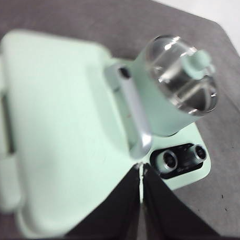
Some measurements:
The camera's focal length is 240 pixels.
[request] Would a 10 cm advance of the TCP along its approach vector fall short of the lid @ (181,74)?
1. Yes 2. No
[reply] 1. Yes
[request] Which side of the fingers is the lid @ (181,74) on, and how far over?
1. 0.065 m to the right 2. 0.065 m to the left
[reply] 1. 0.065 m to the right
